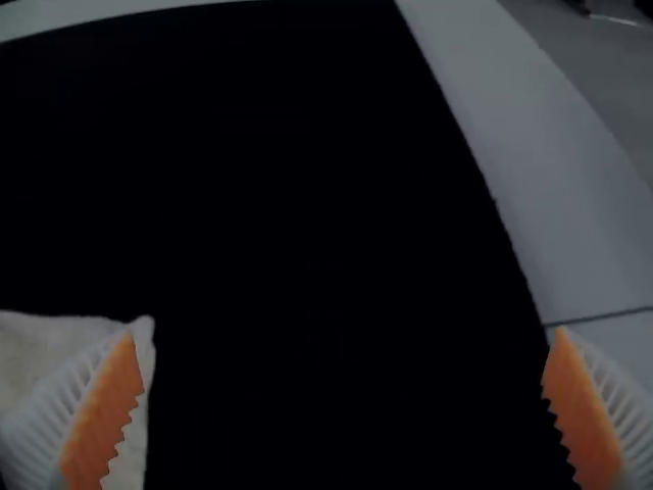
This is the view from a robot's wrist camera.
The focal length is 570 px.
1. Seen from the camera, which is farther off, the point at <517, 71> or the point at <596, 314>?
the point at <517, 71>
2. please estimate depth for the point at <544, 42>
2348 millimetres
3. The point at <605, 326> and the point at <563, 229>: which one is nearer to the camera?
the point at <605, 326>
4. What's the range from the camera to the point at <466, 130>?
498 millimetres
5. How far away from the viewer does the point at <561, 52> sit?
2298 millimetres
6. Compute the norm of the vector from the point at <466, 130> to the point at <517, 71>.
155 millimetres
7. What's the length of the vector from the point at <596, 314> to the point at <561, 52>?
2352 millimetres
